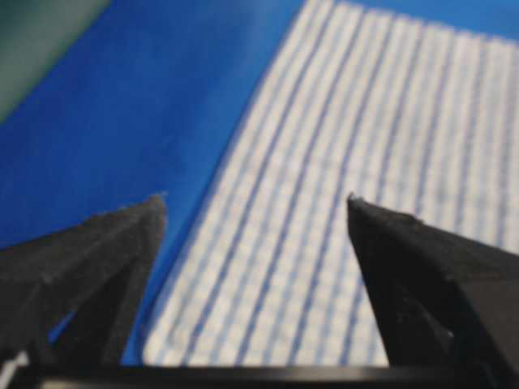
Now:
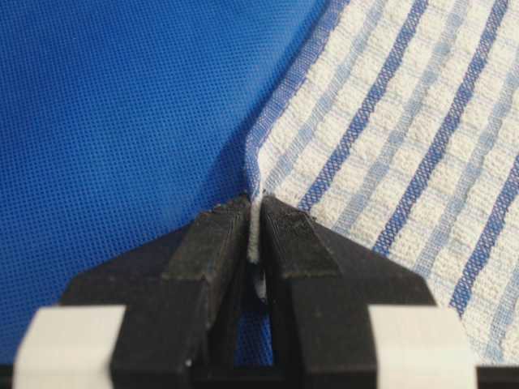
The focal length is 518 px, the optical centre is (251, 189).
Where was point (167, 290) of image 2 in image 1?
on the gripper
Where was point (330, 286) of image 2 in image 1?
on the gripper
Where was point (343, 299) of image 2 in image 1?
on the gripper
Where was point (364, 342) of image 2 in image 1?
on the gripper
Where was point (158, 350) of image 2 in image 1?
on the gripper
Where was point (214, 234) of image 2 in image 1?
on the gripper
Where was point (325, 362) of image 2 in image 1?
on the gripper
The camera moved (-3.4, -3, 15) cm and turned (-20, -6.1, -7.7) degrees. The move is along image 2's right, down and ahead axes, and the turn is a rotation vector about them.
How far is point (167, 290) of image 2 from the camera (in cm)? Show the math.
Match in image 1: it moves with the camera, so can't triangulate
Estimated depth ≈ 8.6 cm
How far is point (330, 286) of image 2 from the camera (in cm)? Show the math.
Match in image 1: it moves with the camera, so can't triangulate
Estimated depth ≈ 8.9 cm
